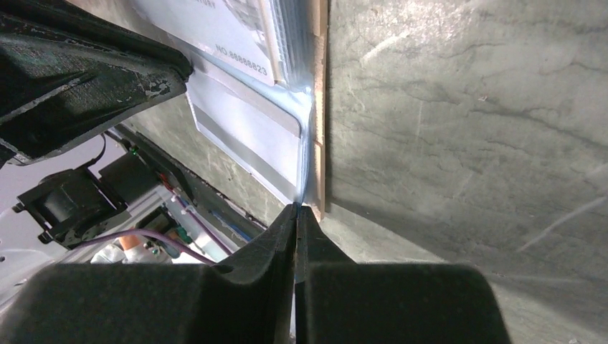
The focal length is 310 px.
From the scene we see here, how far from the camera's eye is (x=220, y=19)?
0.09 meters

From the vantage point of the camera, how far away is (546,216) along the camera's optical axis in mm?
77

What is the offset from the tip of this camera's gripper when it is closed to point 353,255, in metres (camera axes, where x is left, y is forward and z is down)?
(-0.031, 0.028, 0.030)

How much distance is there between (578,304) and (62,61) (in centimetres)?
20.0

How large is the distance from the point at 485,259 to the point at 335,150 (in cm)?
6.4

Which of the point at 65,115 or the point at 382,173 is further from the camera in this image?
the point at 65,115

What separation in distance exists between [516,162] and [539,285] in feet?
0.15

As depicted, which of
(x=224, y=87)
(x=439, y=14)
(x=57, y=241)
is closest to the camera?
(x=439, y=14)

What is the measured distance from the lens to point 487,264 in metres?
0.10

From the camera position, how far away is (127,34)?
0.453 feet

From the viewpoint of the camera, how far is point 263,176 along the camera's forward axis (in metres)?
0.18

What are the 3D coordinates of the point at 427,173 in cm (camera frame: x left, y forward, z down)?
(-3.7, 9.6, 0.1)

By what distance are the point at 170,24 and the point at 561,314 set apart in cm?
16.7

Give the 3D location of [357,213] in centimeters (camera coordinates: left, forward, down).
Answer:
(-2.2, 14.3, 2.0)

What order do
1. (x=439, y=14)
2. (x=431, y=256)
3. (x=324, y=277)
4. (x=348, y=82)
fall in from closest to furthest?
(x=324, y=277) → (x=439, y=14) → (x=348, y=82) → (x=431, y=256)

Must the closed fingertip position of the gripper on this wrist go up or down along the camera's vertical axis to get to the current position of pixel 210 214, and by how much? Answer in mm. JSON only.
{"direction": "down", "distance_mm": 38}

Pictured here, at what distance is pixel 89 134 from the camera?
149mm

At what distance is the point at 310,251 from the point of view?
86 mm

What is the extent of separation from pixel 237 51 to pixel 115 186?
384mm

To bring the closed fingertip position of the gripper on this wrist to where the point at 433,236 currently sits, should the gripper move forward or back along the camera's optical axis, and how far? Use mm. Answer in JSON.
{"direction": "back", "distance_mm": 35}

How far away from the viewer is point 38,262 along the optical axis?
35.1 centimetres

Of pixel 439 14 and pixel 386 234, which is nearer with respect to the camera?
pixel 439 14

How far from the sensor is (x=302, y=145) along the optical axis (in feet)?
0.43

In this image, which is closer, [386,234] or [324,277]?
[324,277]

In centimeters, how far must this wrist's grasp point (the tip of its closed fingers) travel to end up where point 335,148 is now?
4.2

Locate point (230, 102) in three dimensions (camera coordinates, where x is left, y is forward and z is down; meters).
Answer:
(0.037, 0.147, -0.032)

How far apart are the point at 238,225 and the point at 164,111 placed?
14.3cm
